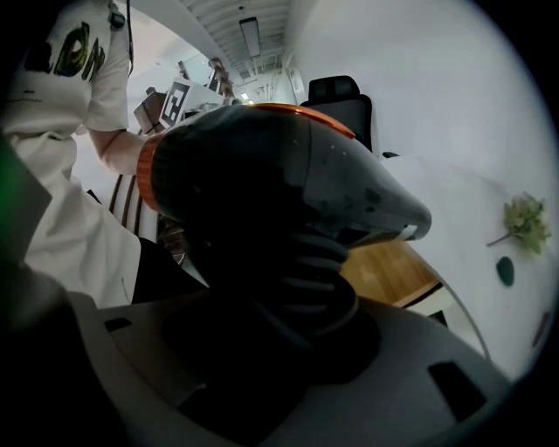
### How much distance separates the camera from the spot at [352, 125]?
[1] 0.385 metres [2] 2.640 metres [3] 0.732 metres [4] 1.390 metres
[3]

